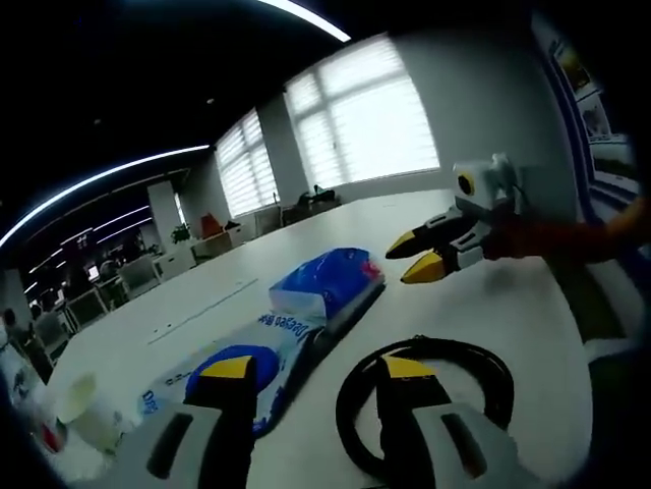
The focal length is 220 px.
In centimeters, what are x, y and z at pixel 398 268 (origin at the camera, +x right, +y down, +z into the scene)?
(13.5, 1.7, 36.0)

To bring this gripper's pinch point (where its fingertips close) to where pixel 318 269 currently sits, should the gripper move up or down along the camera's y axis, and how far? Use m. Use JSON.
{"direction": "up", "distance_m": 0.037}

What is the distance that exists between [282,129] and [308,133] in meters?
0.488

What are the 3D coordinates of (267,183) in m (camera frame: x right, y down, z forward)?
(-0.882, -1.218, 3.294)

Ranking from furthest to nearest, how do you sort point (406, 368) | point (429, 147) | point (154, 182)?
point (154, 182) > point (429, 147) > point (406, 368)

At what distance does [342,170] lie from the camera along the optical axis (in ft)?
8.054

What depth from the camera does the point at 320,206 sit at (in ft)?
8.065

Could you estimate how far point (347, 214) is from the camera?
1.230m

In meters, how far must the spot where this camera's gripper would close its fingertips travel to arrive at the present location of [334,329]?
0.107

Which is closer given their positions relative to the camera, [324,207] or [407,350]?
[407,350]

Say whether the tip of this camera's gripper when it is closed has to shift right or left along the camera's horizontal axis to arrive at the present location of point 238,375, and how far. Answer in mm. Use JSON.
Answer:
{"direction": "left", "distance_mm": 35}

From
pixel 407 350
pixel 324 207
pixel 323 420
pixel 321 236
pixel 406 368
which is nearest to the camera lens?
pixel 406 368

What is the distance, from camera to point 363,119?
200.3 centimetres

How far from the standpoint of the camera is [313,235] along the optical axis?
84.2cm

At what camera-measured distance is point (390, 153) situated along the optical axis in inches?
78.92

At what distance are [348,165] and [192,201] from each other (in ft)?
14.491

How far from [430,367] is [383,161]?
2.331 m

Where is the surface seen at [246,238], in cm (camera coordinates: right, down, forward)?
(-116.3, -30.7, 322.2)

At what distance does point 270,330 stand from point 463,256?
0.234m

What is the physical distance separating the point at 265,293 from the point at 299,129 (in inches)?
111.74

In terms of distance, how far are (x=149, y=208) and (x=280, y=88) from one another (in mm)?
3955

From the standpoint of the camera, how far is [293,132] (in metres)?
2.602

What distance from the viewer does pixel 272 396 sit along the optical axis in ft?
0.497

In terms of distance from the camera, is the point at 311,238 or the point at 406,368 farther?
the point at 311,238

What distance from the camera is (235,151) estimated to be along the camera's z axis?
11.501 ft

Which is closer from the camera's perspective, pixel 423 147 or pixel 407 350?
pixel 407 350

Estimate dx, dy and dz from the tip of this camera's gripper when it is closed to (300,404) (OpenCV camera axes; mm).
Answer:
(-15, 73, 26)
